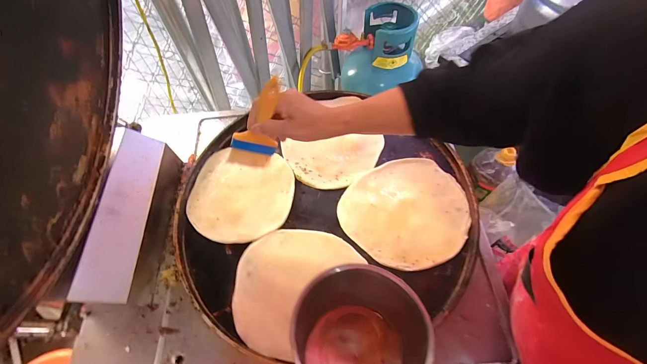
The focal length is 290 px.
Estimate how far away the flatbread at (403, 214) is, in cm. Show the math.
Opposite edges: (337, 214), (470, 214)
Real size parallel to the image plane ~ 26.1 cm
Size in the image = 470 - 337 = 133 px
Distance = focal length * real size / size in the image = 290 * 26.1 / 133 = 56.9 cm
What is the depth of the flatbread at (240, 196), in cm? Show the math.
Opposite edges: (188, 196), (294, 195)
Real size parallel to the image plane ~ 22.0 cm
Size in the image = sqrt((294 - 188)**2 + (196 - 195)**2) = 106 px
Distance = focal length * real size / size in the image = 290 * 22.0 / 106 = 60.2 cm
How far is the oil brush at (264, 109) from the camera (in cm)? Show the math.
Opposite edges: (273, 75), (257, 166)
Real size parallel to the image plane ~ 13.4 cm
Size in the image = sqrt((273 - 257)**2 + (166 - 75)**2) = 92 px
Distance = focal length * real size / size in the image = 290 * 13.4 / 92 = 42.2 cm
